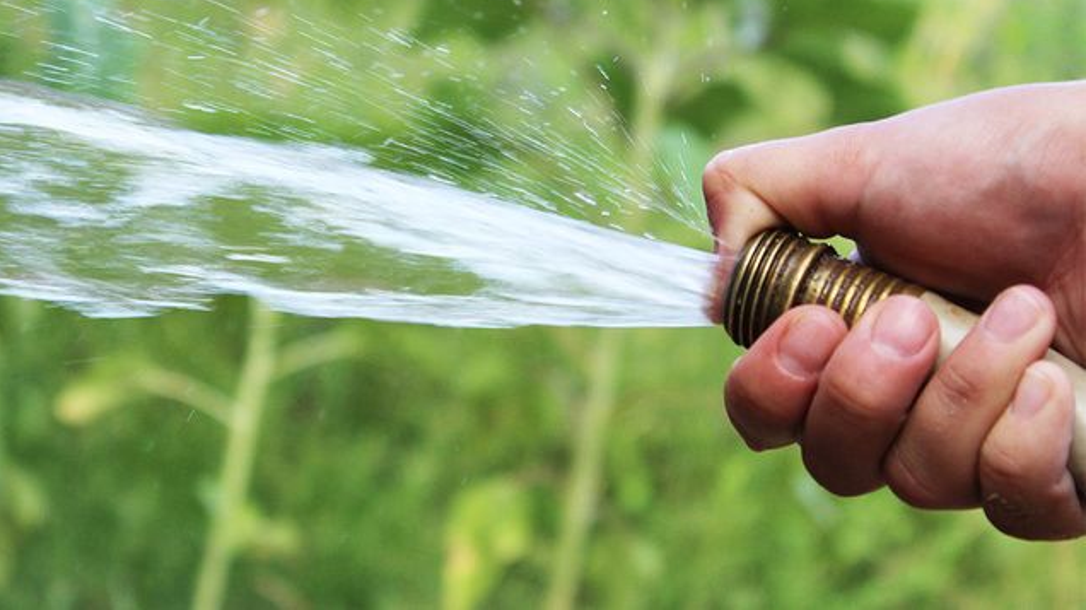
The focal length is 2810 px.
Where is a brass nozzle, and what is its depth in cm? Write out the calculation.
Location: (799, 284)
Endpoints: (726, 289), (921, 287)
Span in pixels = √((921 - 726)² + (289 - 287)²) = 195 px
True span ≈ 4.4 cm
Depth = focal length × true span / span in pixels = 2810 × 4.4 / 195 = 63.4 cm
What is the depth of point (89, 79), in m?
0.81
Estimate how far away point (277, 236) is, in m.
0.70
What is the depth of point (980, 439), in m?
0.65
